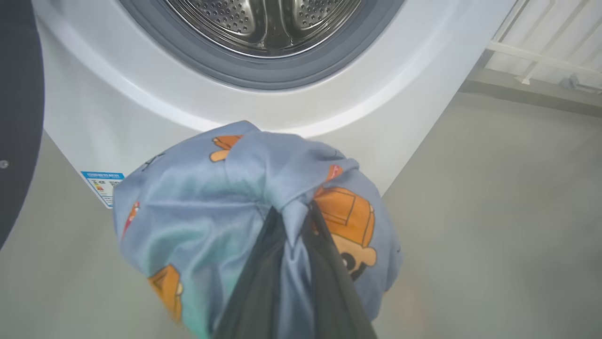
[INFO] camera depth of the point at (345, 117): 350 millimeters
[INFO] the point at (443, 218) observed depth: 581 millimeters
[INFO] the point at (454, 215) distance to camera: 594 millimeters
[INFO] estimated depth of the point at (185, 108): 310 millimeters
[INFO] the point at (464, 23) depth estimate: 262 millimeters
[INFO] the point at (454, 215) distance from the point at (185, 108): 655 millimeters
